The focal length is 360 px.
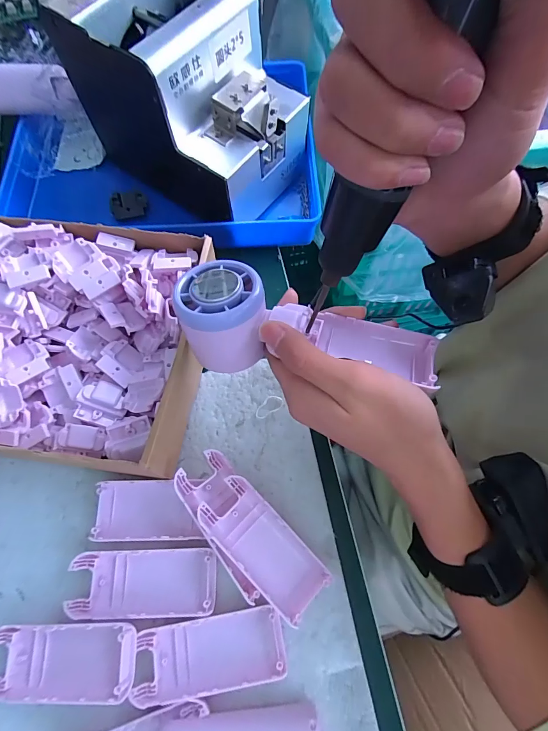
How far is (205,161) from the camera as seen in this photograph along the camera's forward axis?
306mm

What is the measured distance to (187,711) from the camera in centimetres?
23.5

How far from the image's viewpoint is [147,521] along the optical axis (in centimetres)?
27.9

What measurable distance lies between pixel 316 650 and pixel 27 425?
0.905ft

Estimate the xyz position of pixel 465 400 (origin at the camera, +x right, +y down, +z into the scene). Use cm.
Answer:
(16.8, 3.0, 31.4)

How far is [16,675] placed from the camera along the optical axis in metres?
0.246

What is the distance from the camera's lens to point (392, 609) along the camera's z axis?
414 mm

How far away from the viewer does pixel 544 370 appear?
0.783ft

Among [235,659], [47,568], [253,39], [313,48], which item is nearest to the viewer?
[235,659]

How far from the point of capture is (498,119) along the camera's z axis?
120mm

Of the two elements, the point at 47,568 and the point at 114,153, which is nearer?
the point at 47,568

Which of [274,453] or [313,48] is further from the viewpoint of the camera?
[313,48]

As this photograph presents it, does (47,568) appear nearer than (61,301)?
Yes

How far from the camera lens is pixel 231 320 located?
207mm

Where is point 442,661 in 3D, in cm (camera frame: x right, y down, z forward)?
(20.2, 35.5, 43.0)

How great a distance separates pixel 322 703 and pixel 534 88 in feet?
1.145

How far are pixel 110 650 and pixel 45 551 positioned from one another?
3.51 inches

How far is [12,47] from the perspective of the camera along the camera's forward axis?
1.280 ft

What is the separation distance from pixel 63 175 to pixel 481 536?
1.711 ft

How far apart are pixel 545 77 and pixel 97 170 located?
0.435 meters

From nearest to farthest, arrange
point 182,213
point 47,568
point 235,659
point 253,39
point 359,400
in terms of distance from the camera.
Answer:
point 359,400, point 235,659, point 47,568, point 253,39, point 182,213

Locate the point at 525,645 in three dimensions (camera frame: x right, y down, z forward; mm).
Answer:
(156, 174, 223)

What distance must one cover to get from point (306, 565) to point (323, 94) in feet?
0.906
